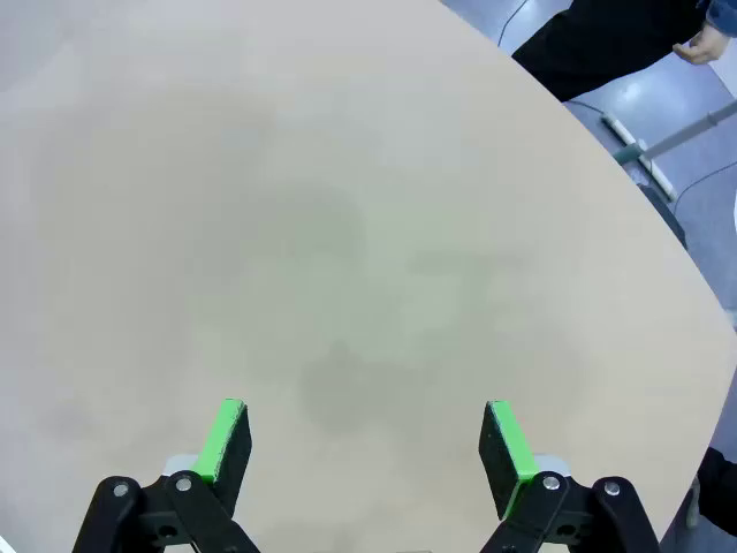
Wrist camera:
distance from camera to the surface at (176, 99) (meters):
0.263
relative depth the surface at (257, 151) wrt the surface at (100, 373) (meters):
0.044
the surface at (668, 154) or the surface at (317, 206) nearer camera:
surface at (317, 206)
farthest of the surface at (393, 305) and the surface at (689, 150):
surface at (689, 150)
distance the surface at (317, 206) to the surface at (100, 373) (meters):
0.182
